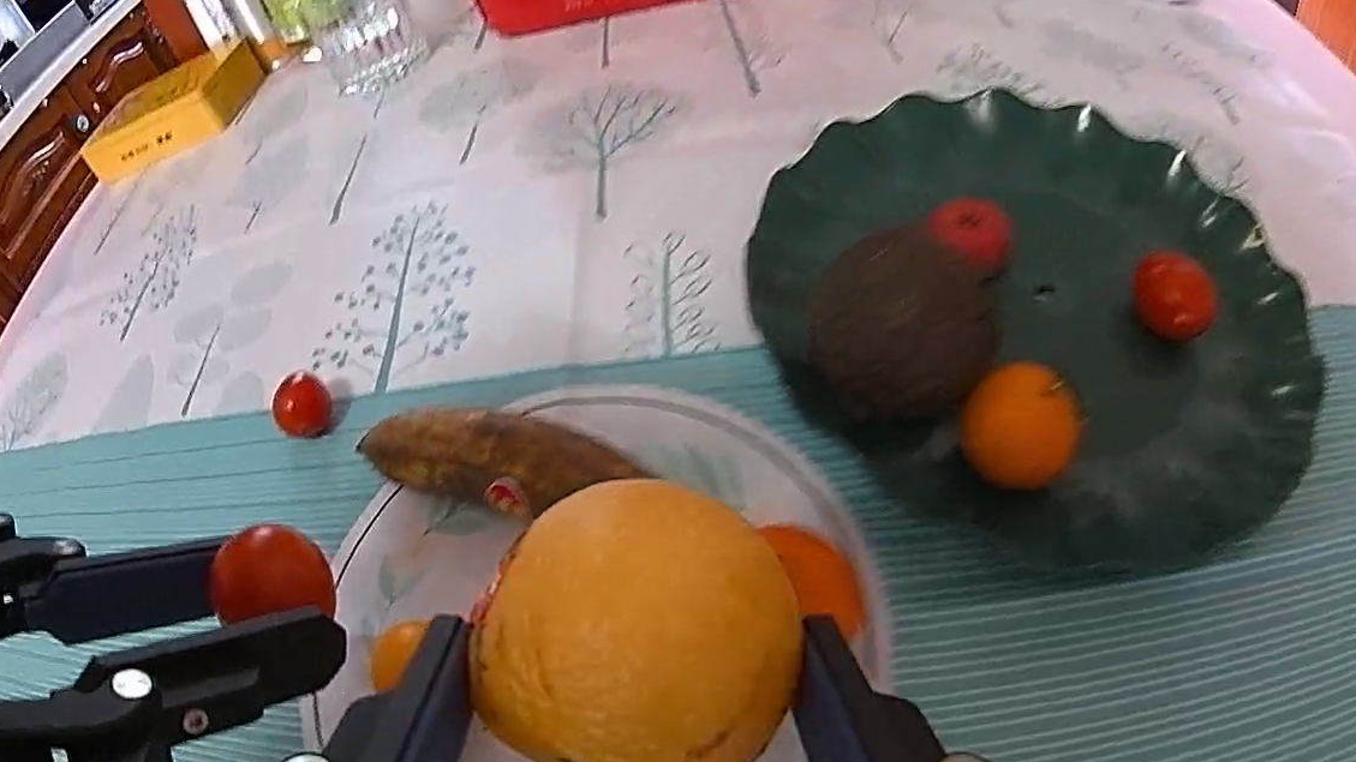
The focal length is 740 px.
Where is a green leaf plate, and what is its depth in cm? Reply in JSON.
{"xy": [1219, 455], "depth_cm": 19.6}
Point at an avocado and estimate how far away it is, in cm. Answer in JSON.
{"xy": [907, 335], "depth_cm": 20.3}
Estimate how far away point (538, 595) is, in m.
0.102
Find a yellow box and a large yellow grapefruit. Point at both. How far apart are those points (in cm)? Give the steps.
Yellow box: at (174, 125), depth ≈ 51.8 cm
Large yellow grapefruit: at (637, 655), depth ≈ 9.5 cm
Offset across the image ≈ 51.1 cm
Depth offset = 51.8 − 9.5 = 42.3 cm
Total distance = √(offset across the image² + depth offset²) = √(51.1² + 42.3²) = 66.3 cm
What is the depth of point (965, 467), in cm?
21.9
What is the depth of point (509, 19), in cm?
46.3
